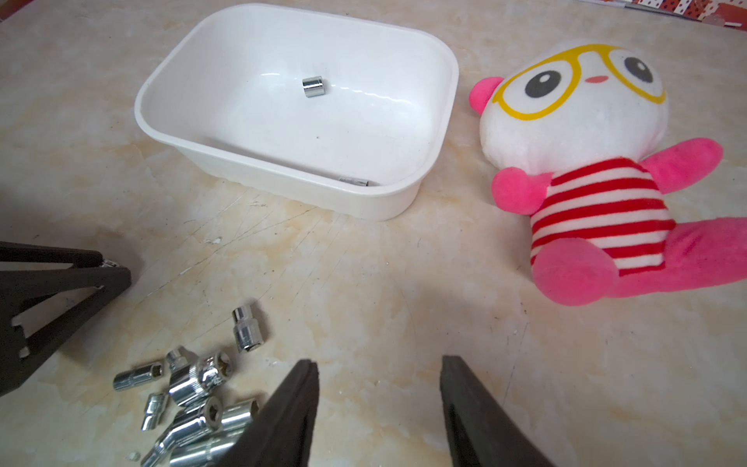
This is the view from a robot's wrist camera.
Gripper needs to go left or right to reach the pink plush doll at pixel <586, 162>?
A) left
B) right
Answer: B)
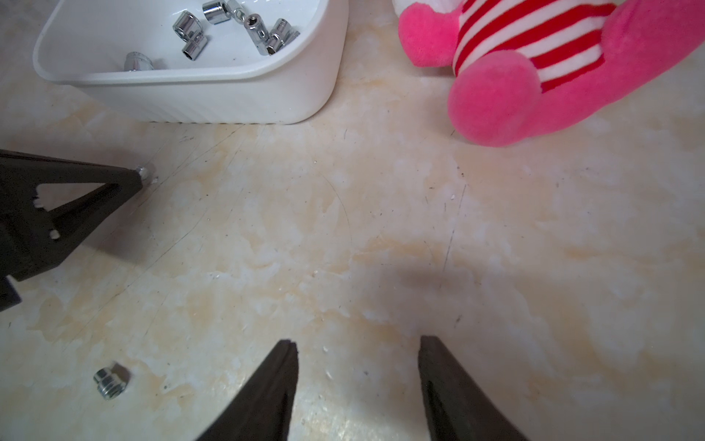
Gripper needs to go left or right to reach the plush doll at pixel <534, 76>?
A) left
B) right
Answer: B)
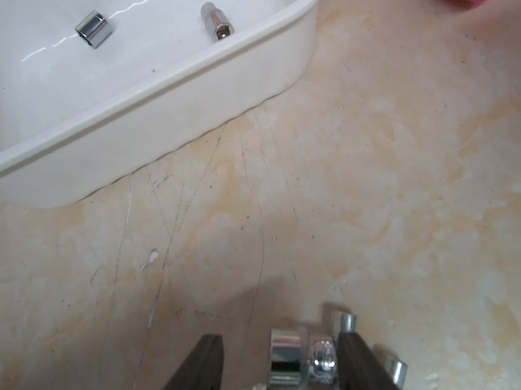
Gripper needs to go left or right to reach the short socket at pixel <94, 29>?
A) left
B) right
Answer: A)
